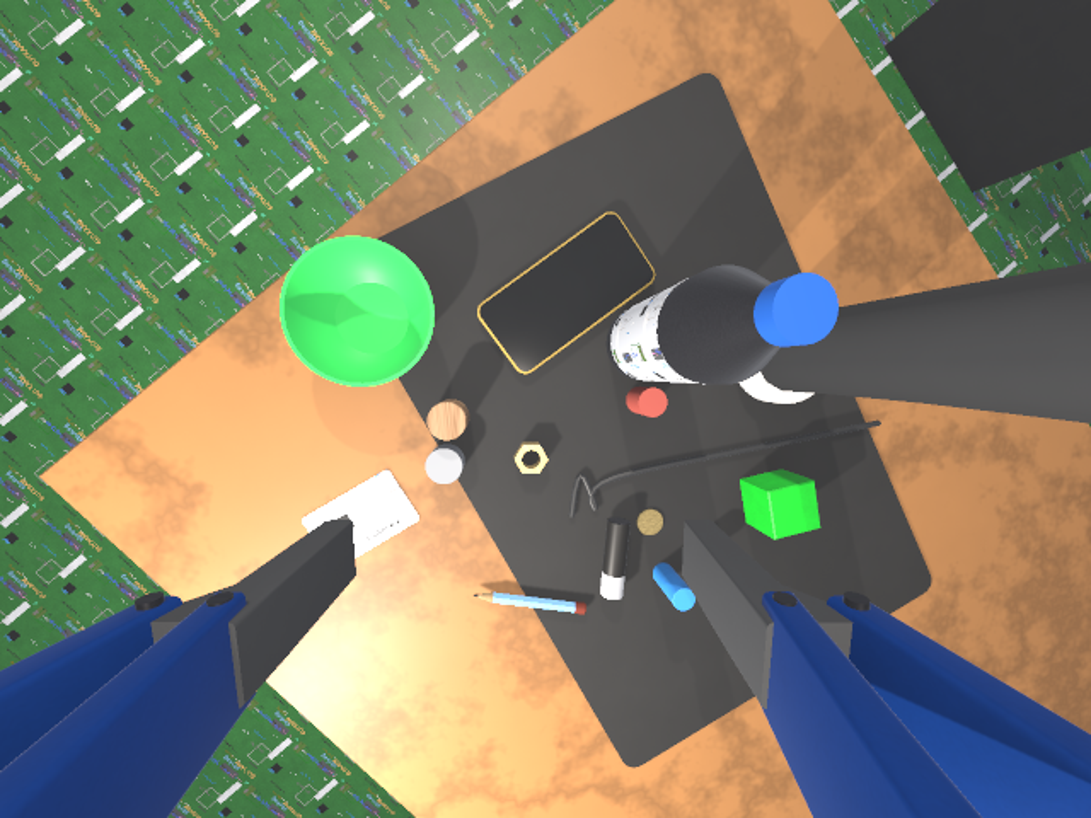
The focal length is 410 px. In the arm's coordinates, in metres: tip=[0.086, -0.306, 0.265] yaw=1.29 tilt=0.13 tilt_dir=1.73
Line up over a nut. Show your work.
Nut: pixel (531, 467)
Where the gripper would land: (507, 437)
Offset right in the picture ≈ 0.020 m
Offset up in the picture ≈ -0.025 m
Picture right, in the arm's axes = (cos(yaw), sin(yaw)) = (cos(1.29), sin(1.29)) = (0.277, 0.961)
Picture up, in the arm's axes = (-sin(yaw), cos(yaw)) = (-0.961, 0.277)
Move = offset right * picture right + offset up * picture up = 0.020 * (0.277, 0.961) + (-0.025) * (-0.961, 0.277) = (0.030, 0.012) m
Target = tip + move = (0.086, -0.306) + (0.030, 0.012) = (0.116, -0.294) m
Length of the move = sqrt(0.030^2 + 0.012^2) = 0.032 m
Lined up before moving (within 0.02 m)? 0.032 >= 0.02, so no
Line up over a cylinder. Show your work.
Cylinder: pixel (447, 420)
Where the gripper would land: (507, 437)
Offset right in the picture ≈ -0.048 m
Offset up in the picture ≈ 0.021 m
Picture right, in the arm's axes = (cos(yaw), sin(yaw)) = (cos(1.29), sin(1.29)) = (0.277, 0.961)
Picture up, in the arm's axes = (-sin(yaw), cos(yaw)) = (-0.961, 0.277)
Move = offset right * picture right + offset up * picture up = -0.048 * (0.277, 0.961) + 0.021 * (-0.961, 0.277) = (-0.033, -0.040) m
Target = tip + move = (0.086, -0.306) + (-0.033, -0.040) = (0.053, -0.346) m
Length of the move = sqrt((-0.033)^2 + (-0.040)^2) = 0.052 m
Lined up before moving (within 0.02 m)? 0.052 >= 0.02, so no
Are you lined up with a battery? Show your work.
Battery: pixel (614, 558)
Where the gripper would land: (507, 437)
Offset right in the picture ≈ 0.093 m
Offset up in the picture ≈ -0.107 m
Picture right, in the arm's axes = (cos(yaw), sin(yaw)) = (cos(1.29), sin(1.29)) = (0.277, 0.961)
Picture up, in the arm's axes = (-sin(yaw), cos(yaw)) = (-0.961, 0.277)
Move = offset right * picture right + offset up * picture up = 0.093 * (0.277, 0.961) + (-0.107) * (-0.961, 0.277) = (0.129, 0.060) m
Target = tip + move = (0.086, -0.306) + (0.129, 0.060) = (0.215, -0.246) m
Length of the move = sqrt(0.129^2 + 0.060^2) = 0.142 m
Lined up (within 0.02 m)? 0.142 >= 0.02, so no
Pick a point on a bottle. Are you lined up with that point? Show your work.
Bottle: pixel (720, 326)
Where the gripper would land: (507, 437)
Offset right in the picture ≈ 0.104 m
Offset up in the picture ≈ 0.081 m
Picture right, in the arm's axes = (cos(yaw), sin(yaw)) = (cos(1.29), sin(1.29)) = (0.277, 0.961)
Picture up, in the arm's axes = (-sin(yaw), cos(yaw)) = (-0.961, 0.277)
Move = offset right * picture right + offset up * picture up = 0.104 * (0.277, 0.961) + 0.081 * (-0.961, 0.277) = (-0.049, 0.122) m
Target = tip + move = (0.086, -0.306) + (-0.049, 0.122) = (0.037, -0.184) m
Length of the move = sqrt((-0.049)^2 + 0.122^2) = 0.131 m
Lined up (within 0.02 m)? 0.131 >= 0.02, so no
